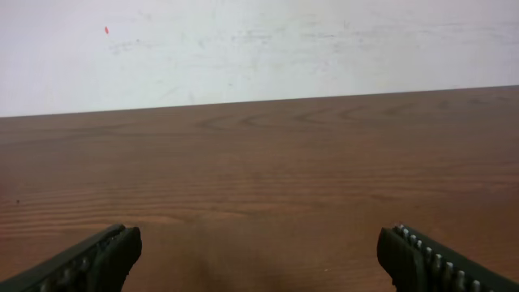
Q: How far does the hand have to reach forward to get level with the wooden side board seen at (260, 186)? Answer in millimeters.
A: 233 millimeters
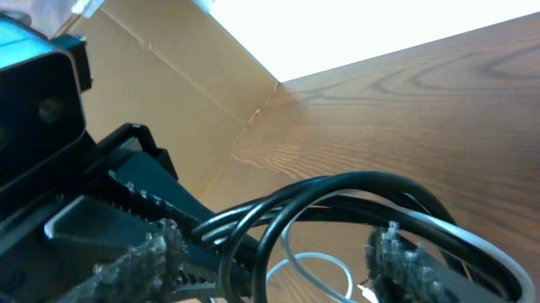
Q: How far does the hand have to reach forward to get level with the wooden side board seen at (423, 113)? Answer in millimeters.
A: 347 millimeters
